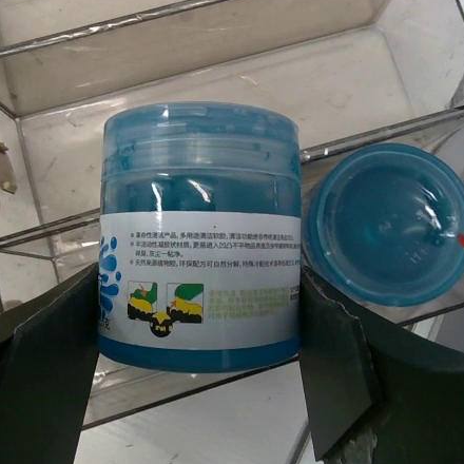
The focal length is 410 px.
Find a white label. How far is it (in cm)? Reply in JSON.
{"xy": [191, 279], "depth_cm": 10.5}
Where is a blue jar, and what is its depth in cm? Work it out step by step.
Position in the image: (200, 253)
Opposite edges: (199, 102), (199, 371)
Apparent size = 371 − 102 = 269 px
Real size ≈ 7.0 cm
Distance = focal length × real size ÷ apparent size = 410 × 7.0 ÷ 269 = 10.7 cm
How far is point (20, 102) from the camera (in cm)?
21.8
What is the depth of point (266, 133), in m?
0.11
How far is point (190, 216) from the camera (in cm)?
10.6
